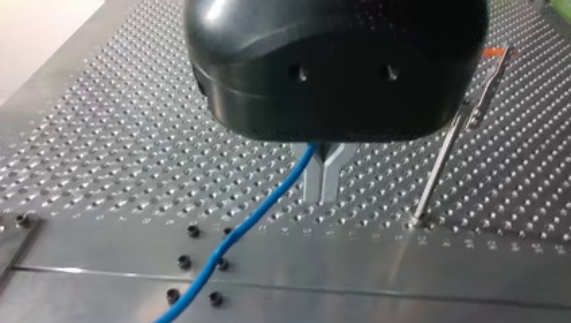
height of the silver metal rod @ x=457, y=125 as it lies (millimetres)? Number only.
121
